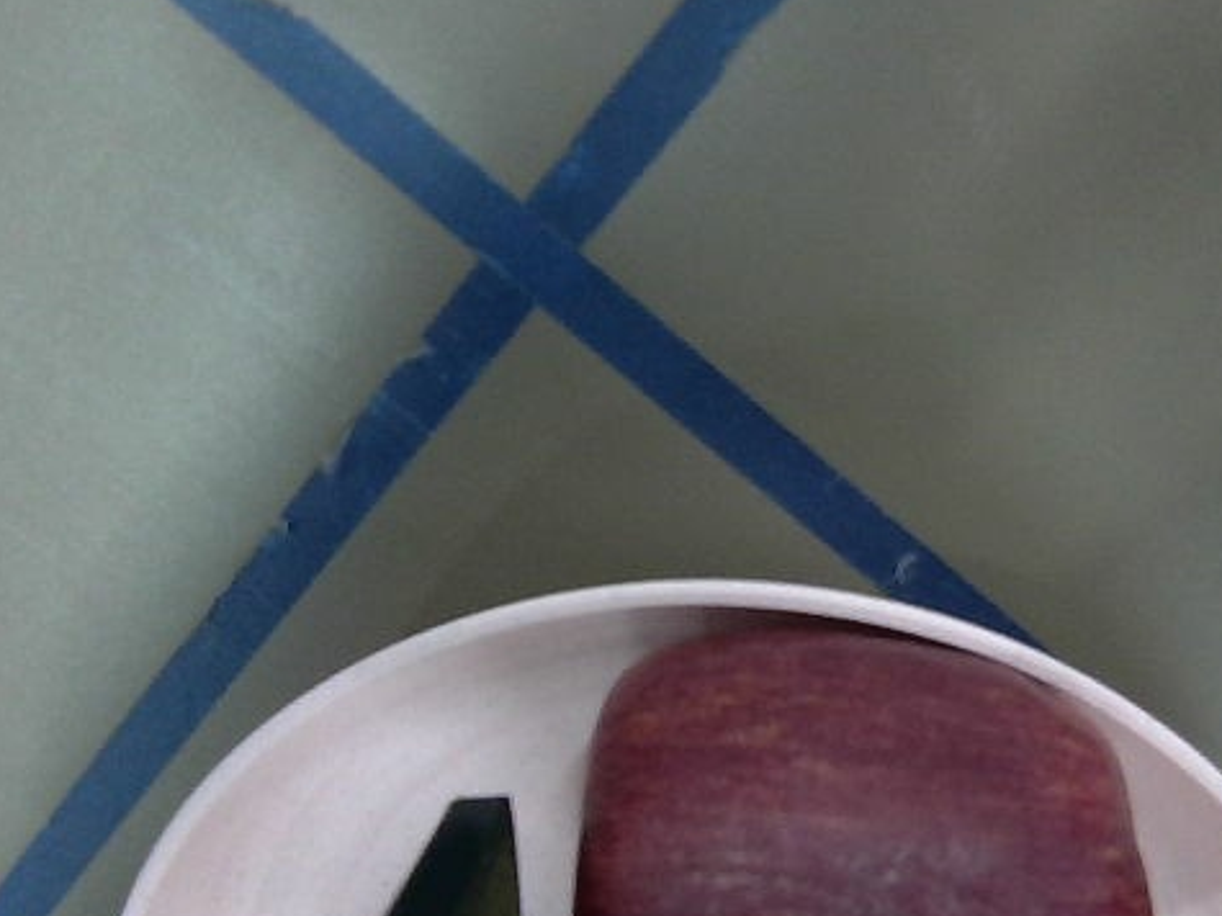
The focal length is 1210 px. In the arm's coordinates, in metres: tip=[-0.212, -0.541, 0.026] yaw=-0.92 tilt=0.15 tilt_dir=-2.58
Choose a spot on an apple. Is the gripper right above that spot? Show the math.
Apple: pixel (870, 901)
Going straight down, the gripper lands at: (874, 830)
Offset right in the picture: about -0.001 m
Offset up in the picture: about 0.015 m (measured parallel to the ground, though from here the point appears below the landing spot)
Picture right, in the arm's axes = (cos(yaw), sin(yaw)) = (cos(-0.92), sin(-0.92)) = (0.606, -0.796)
Picture up, in the arm's axes = (-sin(yaw), cos(yaw)) = (0.796, 0.606)
Move = offset right * picture right + offset up * picture up = -0.001 * (0.606, -0.796) + 0.015 * (0.796, 0.606) = (0.011, 0.010) m
New position = tip + move = (-0.212, -0.541) + (0.011, 0.010) = (-0.201, -0.531) m
Length of the move = sqrt(0.011^2 + 0.010^2) = 0.015 m
Lined up (within 0.02 m)? 0.015 < 0.02, so yes
